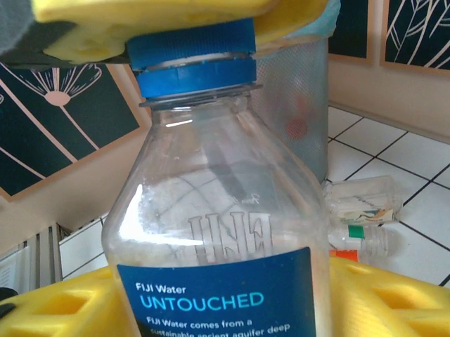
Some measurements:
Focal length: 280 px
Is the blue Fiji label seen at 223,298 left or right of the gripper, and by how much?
0.2 centimetres left
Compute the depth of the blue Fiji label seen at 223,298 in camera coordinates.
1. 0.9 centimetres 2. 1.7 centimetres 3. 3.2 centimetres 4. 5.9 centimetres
4. 5.9 centimetres
